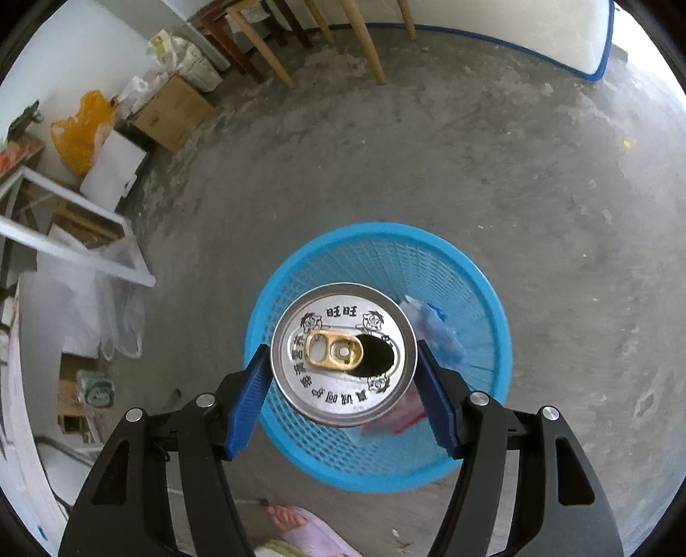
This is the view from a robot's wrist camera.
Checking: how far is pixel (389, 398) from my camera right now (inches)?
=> 3.5 in.
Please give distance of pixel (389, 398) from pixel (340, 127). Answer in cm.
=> 64.4 cm.
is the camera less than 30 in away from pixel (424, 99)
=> Yes.
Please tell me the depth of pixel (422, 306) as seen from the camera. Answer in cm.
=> 31.2 cm.
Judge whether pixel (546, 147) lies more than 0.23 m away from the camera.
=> Yes.
